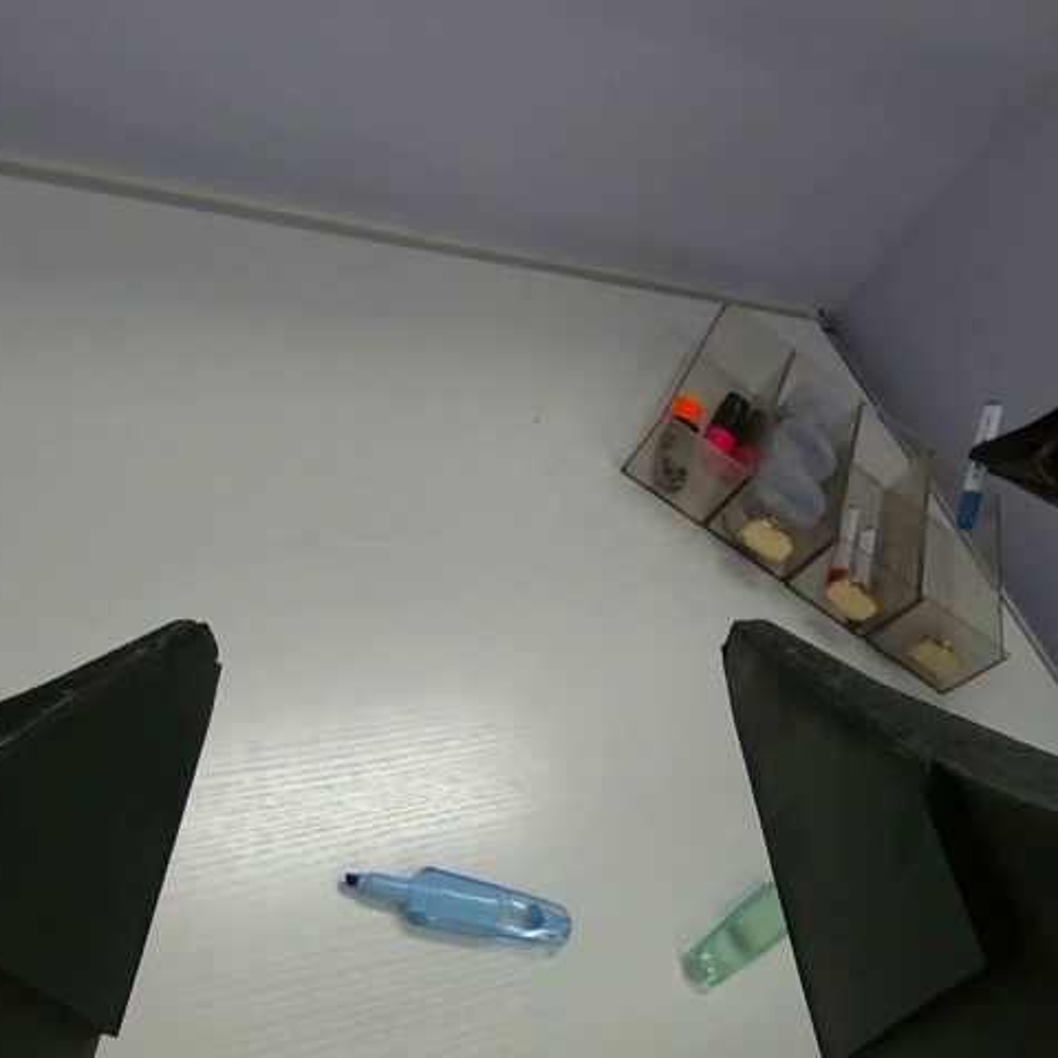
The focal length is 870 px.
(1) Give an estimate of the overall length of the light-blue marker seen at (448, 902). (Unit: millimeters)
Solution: 119
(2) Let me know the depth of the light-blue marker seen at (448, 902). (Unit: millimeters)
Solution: 414
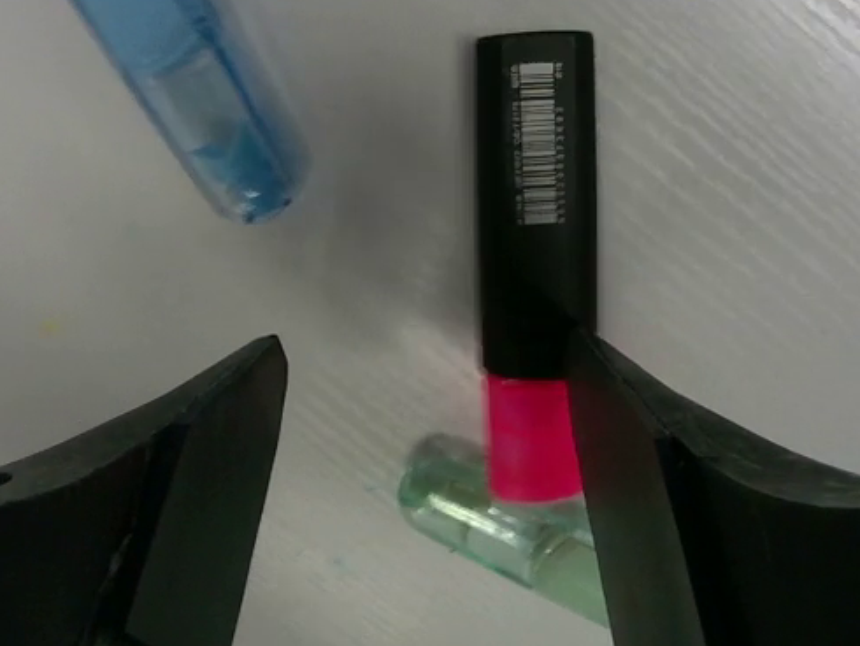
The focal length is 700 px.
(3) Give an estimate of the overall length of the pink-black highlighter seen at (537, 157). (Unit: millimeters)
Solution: 108
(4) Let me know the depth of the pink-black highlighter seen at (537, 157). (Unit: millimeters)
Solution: 147
